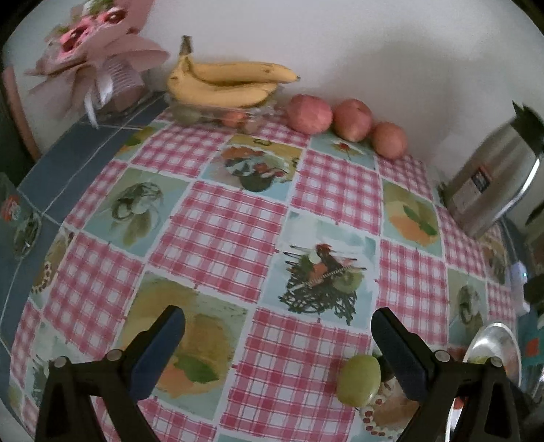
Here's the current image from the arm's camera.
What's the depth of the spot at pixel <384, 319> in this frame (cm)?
About 8.8 cm
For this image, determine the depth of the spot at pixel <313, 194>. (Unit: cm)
About 28.9 cm
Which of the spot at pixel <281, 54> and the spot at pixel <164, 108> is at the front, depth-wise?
The spot at pixel <281, 54>
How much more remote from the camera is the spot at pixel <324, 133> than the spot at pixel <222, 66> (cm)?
About 8.1 cm
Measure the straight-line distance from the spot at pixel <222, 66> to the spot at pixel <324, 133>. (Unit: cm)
About 21.9 cm
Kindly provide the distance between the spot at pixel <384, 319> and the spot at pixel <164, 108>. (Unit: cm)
About 49.5 cm
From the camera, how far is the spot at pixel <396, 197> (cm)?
About 31.2 cm
